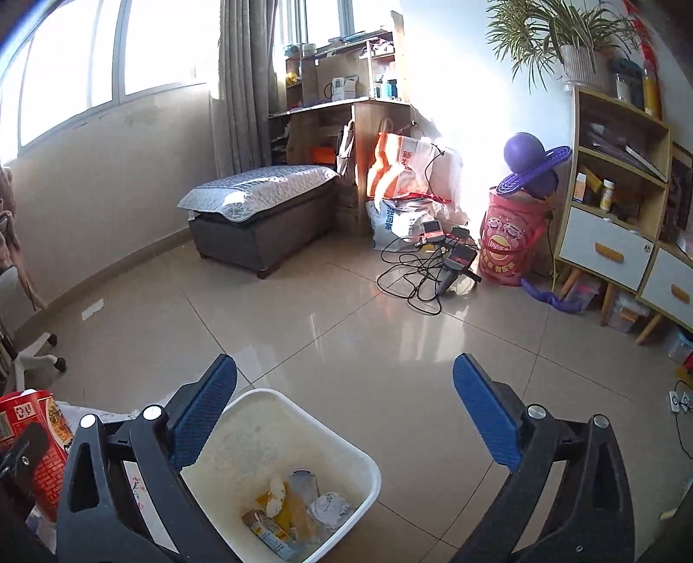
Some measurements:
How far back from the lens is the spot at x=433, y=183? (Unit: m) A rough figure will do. 1.15
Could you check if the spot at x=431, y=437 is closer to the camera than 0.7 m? Yes.
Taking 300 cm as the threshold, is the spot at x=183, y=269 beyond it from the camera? No.
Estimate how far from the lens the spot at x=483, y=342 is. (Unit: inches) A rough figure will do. 28
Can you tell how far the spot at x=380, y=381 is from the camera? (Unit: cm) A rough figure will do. 64
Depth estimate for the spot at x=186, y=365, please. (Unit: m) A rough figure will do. 0.69
